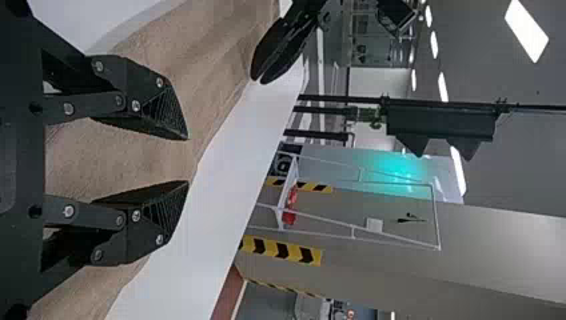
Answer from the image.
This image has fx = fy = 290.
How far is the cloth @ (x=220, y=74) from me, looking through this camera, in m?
0.4 m.
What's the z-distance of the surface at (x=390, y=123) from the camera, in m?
2.1 m.
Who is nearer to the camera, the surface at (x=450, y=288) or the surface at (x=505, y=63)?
The surface at (x=450, y=288).
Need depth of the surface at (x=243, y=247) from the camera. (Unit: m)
2.3 m.
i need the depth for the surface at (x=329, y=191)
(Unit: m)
2.6 m.
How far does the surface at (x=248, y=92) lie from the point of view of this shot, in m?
0.5 m.
